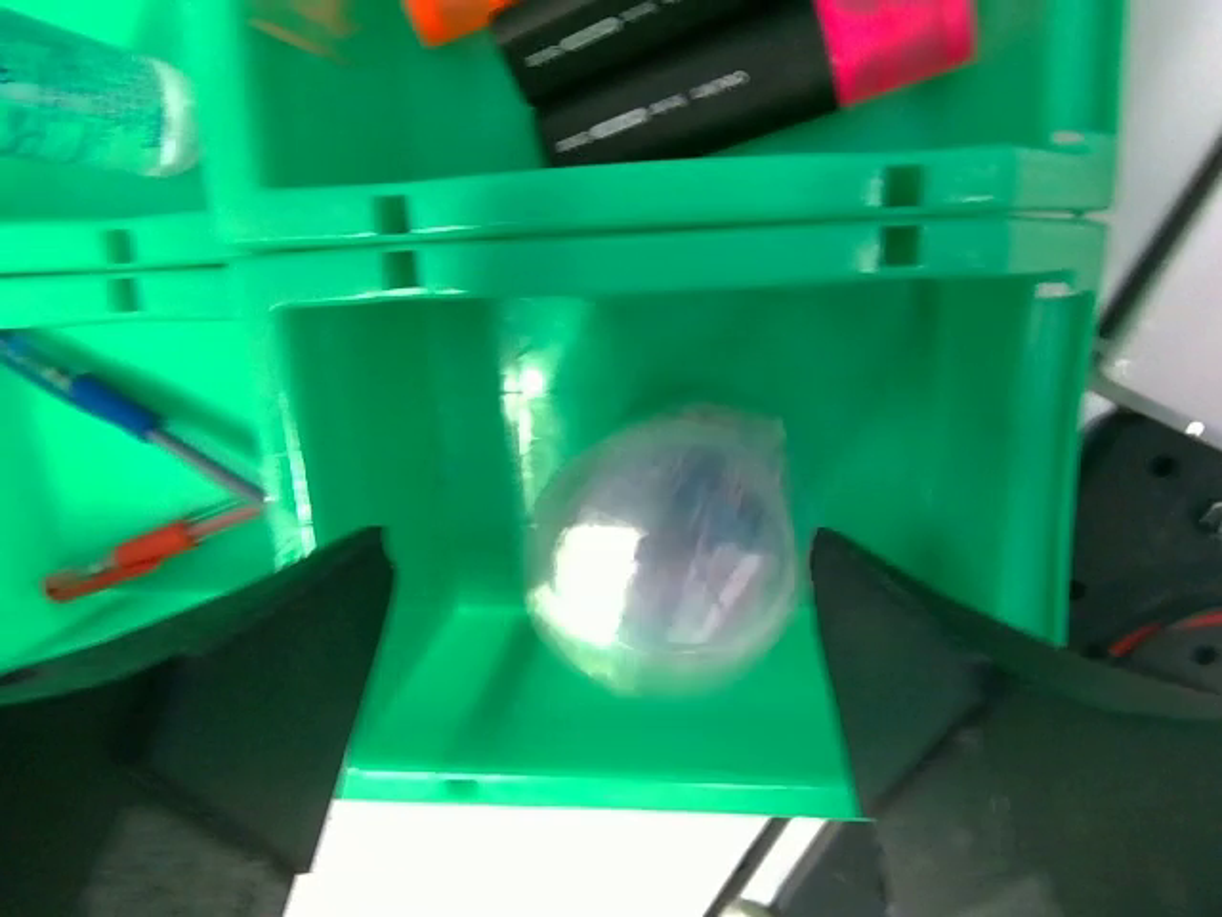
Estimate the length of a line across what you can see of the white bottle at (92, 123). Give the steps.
True size ≈ 3.2 cm
Edges: (86, 167), (105, 42)
Size in pixels = sqrt((105 - 86)^2 + (167 - 42)^2) = 126 px
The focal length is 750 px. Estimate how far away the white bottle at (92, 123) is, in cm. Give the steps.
Distance from the camera = focal length * true size / size in pixels = 750 * 3.2 / 126 = 19.0 cm
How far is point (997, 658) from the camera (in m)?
0.084
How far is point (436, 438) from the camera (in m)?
0.218
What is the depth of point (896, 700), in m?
0.104
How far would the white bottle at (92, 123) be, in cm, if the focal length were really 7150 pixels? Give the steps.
Distance from the camera = focal length * true size / size in pixels = 7150 * 3.2 / 126 = 181.6 cm
